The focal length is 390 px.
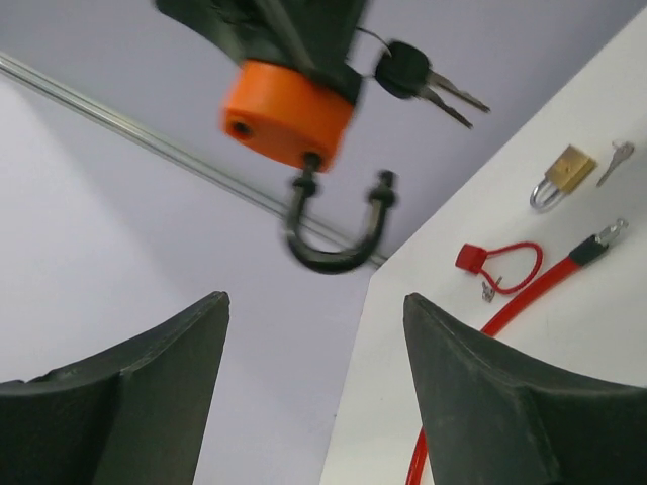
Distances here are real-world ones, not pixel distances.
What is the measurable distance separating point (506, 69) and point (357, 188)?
0.342m

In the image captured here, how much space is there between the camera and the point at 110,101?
81.0 cm

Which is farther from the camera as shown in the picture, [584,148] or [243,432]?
[243,432]

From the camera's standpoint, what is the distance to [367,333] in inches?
29.42

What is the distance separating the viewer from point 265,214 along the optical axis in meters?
0.875

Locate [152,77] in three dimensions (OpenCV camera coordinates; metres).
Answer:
(-0.332, -0.326, 0.744)

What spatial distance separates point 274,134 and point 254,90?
16mm

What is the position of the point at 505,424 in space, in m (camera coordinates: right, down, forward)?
(0.031, 0.031, 0.067)

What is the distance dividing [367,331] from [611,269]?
0.488m

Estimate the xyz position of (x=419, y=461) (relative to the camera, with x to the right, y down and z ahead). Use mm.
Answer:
(98, 226, 412)

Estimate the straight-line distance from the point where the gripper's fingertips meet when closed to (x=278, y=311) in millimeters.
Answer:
629

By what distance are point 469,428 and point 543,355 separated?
0.981ft

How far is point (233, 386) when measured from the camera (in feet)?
2.144

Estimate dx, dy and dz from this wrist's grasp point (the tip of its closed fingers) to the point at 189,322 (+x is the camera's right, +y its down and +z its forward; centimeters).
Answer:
(-3.3, 0.2, -4.4)

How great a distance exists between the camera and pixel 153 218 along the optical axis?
29.59 inches

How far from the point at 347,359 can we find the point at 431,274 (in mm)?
264

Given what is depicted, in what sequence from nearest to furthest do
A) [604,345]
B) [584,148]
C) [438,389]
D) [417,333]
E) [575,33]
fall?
[438,389] → [417,333] → [604,345] → [584,148] → [575,33]

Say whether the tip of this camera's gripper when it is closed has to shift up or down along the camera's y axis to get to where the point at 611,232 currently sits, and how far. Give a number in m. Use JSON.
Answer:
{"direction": "up", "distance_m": 0.031}

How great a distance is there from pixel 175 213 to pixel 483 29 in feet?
2.025

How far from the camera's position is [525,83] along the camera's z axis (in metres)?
0.572

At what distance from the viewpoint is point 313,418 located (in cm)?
68.1

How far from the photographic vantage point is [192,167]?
33.02 inches

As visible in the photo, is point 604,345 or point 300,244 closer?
point 300,244

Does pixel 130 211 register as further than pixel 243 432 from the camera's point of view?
Yes

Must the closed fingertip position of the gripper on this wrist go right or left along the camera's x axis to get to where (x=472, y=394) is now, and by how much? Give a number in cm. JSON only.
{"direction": "right", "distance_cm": 3.5}

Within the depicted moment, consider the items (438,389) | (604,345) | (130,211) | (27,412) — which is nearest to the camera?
(27,412)

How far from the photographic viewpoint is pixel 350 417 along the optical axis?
0.636m
